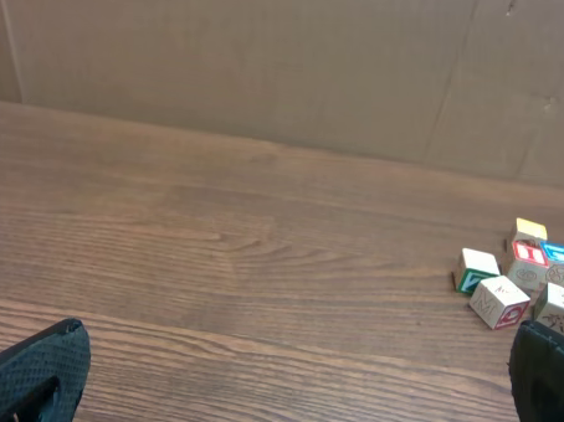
1. Determine the axial distance between the fingertips and the pale block at [560, 305].
Moving straight along its axis, the tool tip reaches the level of the pale block at [560, 305] after 18.8 cm.
2. Left of the end effector or right of it, where's the pale block at [560, 305]?
From the hand's current position, the pale block at [560, 305] is to the right.
